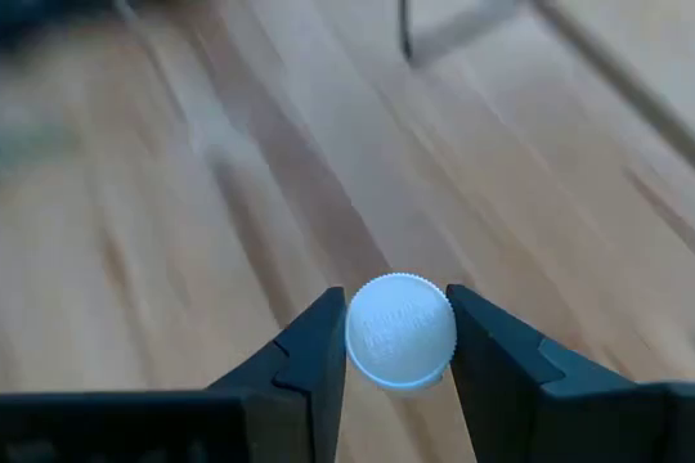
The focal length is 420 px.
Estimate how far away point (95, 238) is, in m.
0.32
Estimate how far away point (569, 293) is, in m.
0.27
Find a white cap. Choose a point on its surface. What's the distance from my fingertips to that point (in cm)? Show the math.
Where the fingertips would meet: pixel (400, 302), depth: about 10.9 cm
White cap: pixel (400, 332), depth: about 9.3 cm
Forward = object depth - fingertip depth = 9.3 - 10.9 = -1.6 cm
Right of the fingertips: about -0.2 cm
Down from the fingertips: about 0.4 cm
Straight-line distance = sqrt(forward^2 + right^2 + down^2) = sqrt((-1.6)^2 + (-0.2)^2 + 0.4^2) = 1.7 cm
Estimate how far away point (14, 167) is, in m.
0.36
